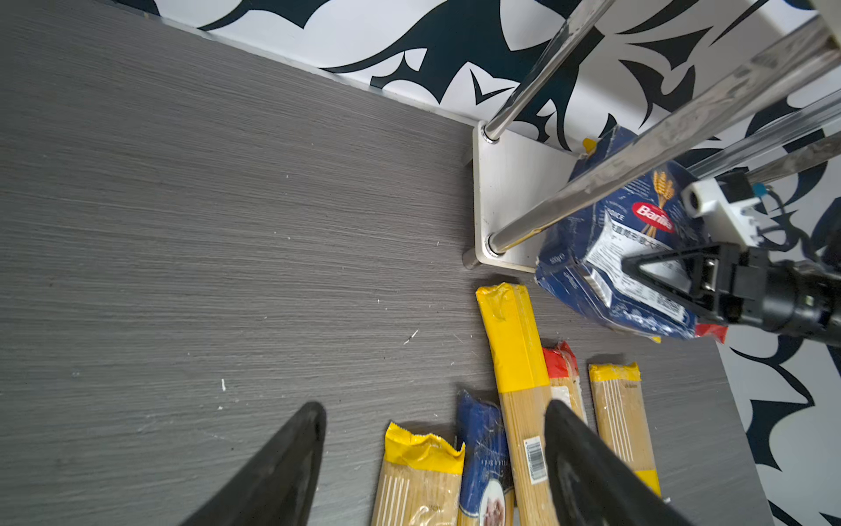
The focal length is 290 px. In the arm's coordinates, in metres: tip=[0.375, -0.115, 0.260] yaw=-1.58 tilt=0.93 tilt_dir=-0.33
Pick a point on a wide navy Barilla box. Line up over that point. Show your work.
Wide navy Barilla box: at (637, 222)
Spot straight below the gripper: (334, 397)
Gap right in the image ≈ 0.275 m
Gap up in the image ≈ 0.161 m
Image right, in the arm's axes = (cos(yaw), sin(yaw)) = (cos(-1.58), sin(-1.58)) = (-0.009, -1.000)
Image up, in the arm's axes = (-sin(yaw), cos(yaw)) = (1.000, -0.009)
Move = gap right * image right + gap up * image up = 0.275 * (-0.009, -1.000) + 0.161 * (1.000, -0.009) = (0.159, -0.276) m
Target = tip + move = (0.375, -0.115) + (0.159, -0.276) = (0.534, -0.391) m
Length of the move = sqrt(0.159^2 + (-0.276)^2) = 0.319 m
Lined up already (within 0.02 m)? 0.319 >= 0.02, so no
